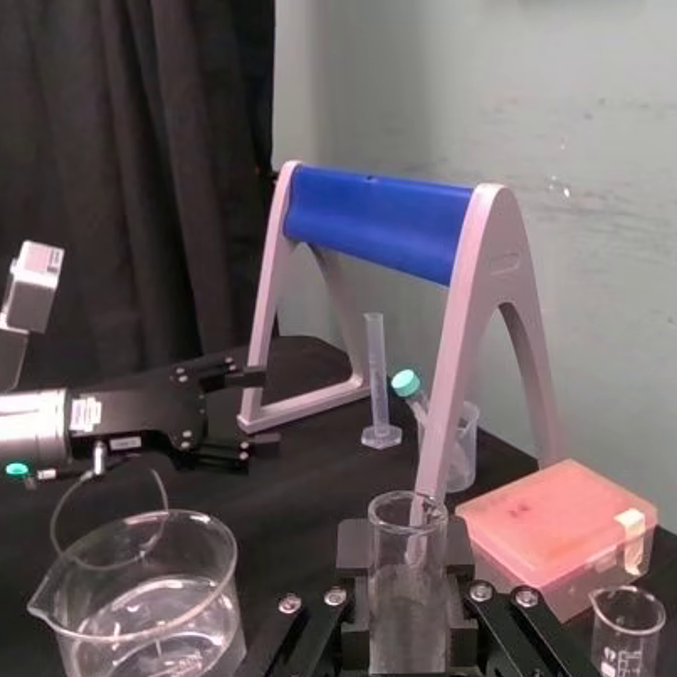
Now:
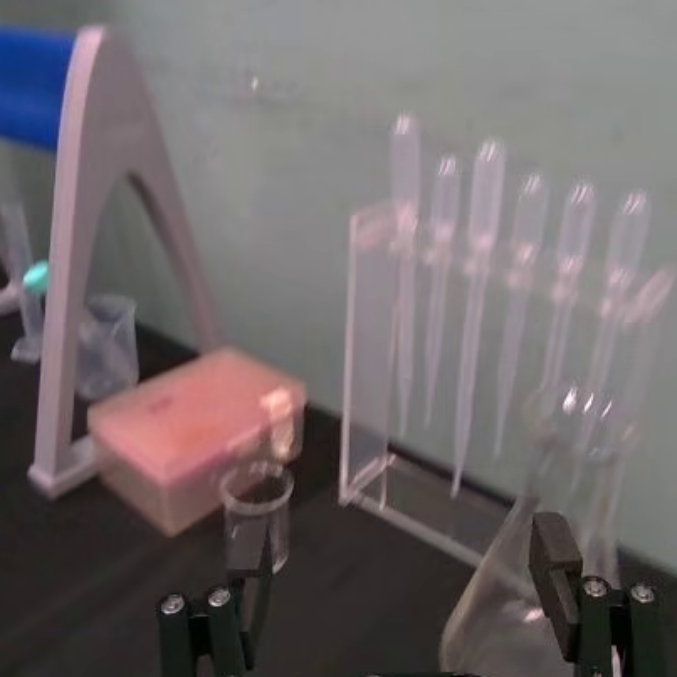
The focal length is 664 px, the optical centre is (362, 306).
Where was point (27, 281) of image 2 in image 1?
[394, 384]
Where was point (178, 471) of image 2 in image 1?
[546, 579]
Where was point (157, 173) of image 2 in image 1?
[525, 302]
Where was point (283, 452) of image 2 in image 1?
[632, 571]
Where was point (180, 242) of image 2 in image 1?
[537, 361]
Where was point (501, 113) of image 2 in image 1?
out of view
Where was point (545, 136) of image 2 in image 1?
out of view
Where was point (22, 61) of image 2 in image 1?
[417, 208]
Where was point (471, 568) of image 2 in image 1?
out of view
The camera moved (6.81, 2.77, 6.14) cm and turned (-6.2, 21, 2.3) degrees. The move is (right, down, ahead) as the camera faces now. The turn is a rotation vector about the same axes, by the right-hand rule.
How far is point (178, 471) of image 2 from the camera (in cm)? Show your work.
Match in image 1: (546, 579)
Lens distortion: small
With the camera's turn undone = (546, 579) rotated by (6.2, -21, -2.3) degrees = (304, 488)
Shift in x = 304 − 178 = 126 px
Pixels from centre = 304 − 362 = -58 px
Depth = (focal length × move right − pixels from centre × move ahead) ÷ shift = (664 × 6.81 − (-58) × 6.14) ÷ 126 = (4521.84 − (-356.12)) ÷ 126 = 4877.96 ÷ 126 = 38.7 cm
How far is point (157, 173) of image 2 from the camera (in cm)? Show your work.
Match in image 1: (525, 302)
Lens distortion: small
With the camera's turn undone = (525, 302) rotated by (6.2, -21, -2.3) degrees = (276, 228)
Shift in x = 276 − 157 = 119 px
Pixels from centre = 276 − 362 = -86 px
Depth = (focal length × move right − pixels from centre × move ahead) ÷ shift = (664 × 6.81 − (-86) × 6.14) ÷ 119 = (4521.84 − (-528.04)) ÷ 119 = 5049.88 ÷ 119 = 42.4 cm
